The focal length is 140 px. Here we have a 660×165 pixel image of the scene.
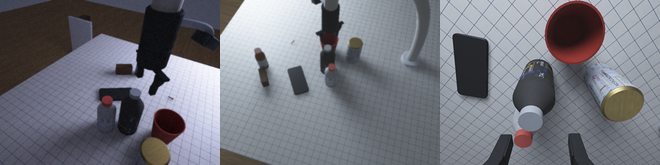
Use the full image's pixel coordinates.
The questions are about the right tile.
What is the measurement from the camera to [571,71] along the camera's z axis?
31.5 cm

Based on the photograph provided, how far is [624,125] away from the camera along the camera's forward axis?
1.264 feet

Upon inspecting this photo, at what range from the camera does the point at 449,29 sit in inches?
10.75

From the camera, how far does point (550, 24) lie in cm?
21.2

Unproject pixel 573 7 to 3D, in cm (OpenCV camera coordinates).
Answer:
(3.6, -11.2, 20.6)

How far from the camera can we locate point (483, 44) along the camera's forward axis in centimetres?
27.8

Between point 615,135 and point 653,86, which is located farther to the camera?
point 615,135

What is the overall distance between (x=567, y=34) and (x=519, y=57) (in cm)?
11.2

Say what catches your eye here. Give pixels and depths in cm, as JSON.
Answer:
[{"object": "cup", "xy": [575, 32], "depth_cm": 27.5}, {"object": "bottle", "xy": [534, 94], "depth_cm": 18.6}, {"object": "phone", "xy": [471, 65], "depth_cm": 29.6}, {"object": "can", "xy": [613, 93], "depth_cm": 20.1}]

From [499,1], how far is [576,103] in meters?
0.276

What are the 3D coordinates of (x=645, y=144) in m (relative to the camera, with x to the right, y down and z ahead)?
(0.288, 0.187, 0.417)

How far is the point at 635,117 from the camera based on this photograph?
0.373 meters

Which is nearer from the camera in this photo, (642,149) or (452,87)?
(452,87)

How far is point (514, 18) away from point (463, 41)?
0.368 ft

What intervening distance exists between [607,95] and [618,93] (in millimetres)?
15

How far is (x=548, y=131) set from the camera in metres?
0.390

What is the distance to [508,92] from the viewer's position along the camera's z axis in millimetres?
335
